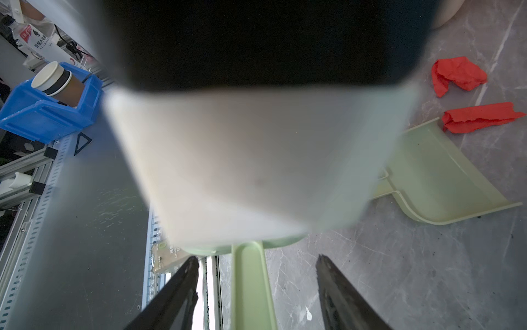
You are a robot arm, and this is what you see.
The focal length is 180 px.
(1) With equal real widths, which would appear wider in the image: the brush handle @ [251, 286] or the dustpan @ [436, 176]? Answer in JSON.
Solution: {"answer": "the brush handle"}
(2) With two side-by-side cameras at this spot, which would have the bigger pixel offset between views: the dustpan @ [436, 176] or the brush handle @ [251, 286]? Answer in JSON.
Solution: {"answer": "the brush handle"}
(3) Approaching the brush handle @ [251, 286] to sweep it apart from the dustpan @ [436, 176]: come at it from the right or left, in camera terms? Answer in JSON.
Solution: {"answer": "right"}
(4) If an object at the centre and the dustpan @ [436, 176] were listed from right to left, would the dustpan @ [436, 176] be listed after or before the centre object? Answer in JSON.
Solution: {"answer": "before"}
